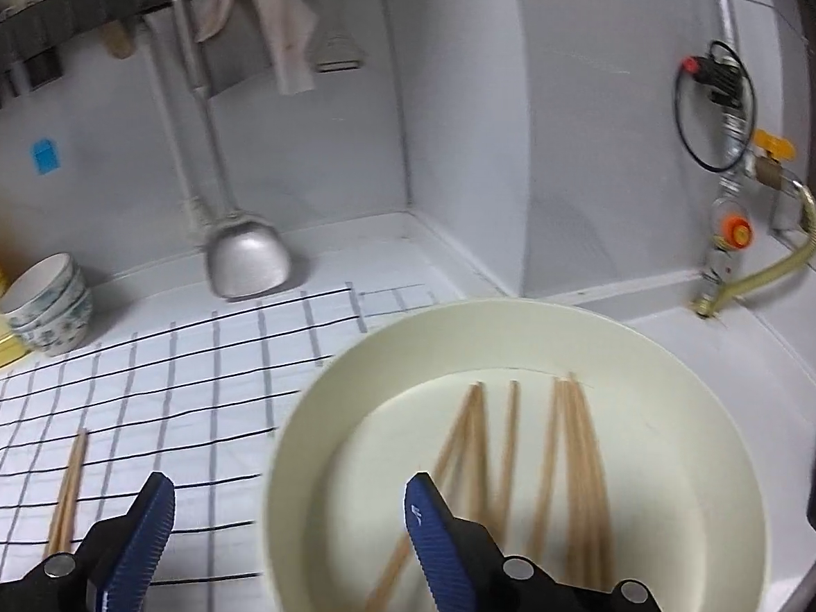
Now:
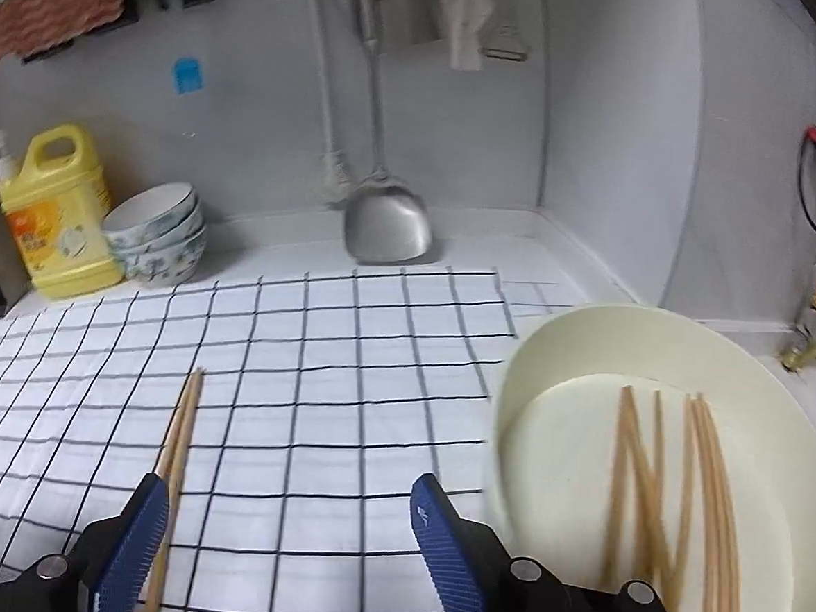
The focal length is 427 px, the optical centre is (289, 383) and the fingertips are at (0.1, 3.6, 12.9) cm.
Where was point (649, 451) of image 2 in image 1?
[498, 446]
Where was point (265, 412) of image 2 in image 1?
[136, 462]
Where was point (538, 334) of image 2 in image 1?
[353, 353]
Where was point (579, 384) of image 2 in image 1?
[421, 391]
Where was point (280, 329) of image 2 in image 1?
[151, 381]
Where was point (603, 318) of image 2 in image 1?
[434, 321]
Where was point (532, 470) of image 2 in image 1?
[356, 492]
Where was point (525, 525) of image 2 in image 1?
[342, 544]
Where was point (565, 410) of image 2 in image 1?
[402, 422]
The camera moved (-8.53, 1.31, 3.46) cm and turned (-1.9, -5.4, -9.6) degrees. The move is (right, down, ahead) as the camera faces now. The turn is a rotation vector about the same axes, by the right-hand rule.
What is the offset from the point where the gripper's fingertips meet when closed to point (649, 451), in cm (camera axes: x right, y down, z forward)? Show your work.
Same point in image 1: (498, 446)
Lens distortion: too large to triangulate
Depth ≈ 20.1 cm
Right of the camera ≈ 23.4 cm
Down from the camera ≈ 4.4 cm
Offset = (right, down, depth) - fingertips = (23.4, 4.4, 20.1) - (0.1, 3.6, 12.9) = (23.3, 0.8, 7.2) cm
Is that point where the fingertips would close? no
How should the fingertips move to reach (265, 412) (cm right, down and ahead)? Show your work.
Same point in image 1: (136, 462)
Lens distortion: too large to triangulate
Depth ≈ 30.9 cm
Right of the camera = (x - centre x) × depth / focal length = (265 - 289) × 30.9 / 427 = -1.7 cm
Down from the camera = (y - centre y) × depth / focal length = (412 - 383) × 30.9 / 427 = 2.1 cm
Offset = (right, down, depth) - fingertips = (-1.7, 2.1, 30.9) - (0.1, 3.6, 12.9) = (-1.8, -1.5, 18.0) cm
Is that point where the fingertips would close? no
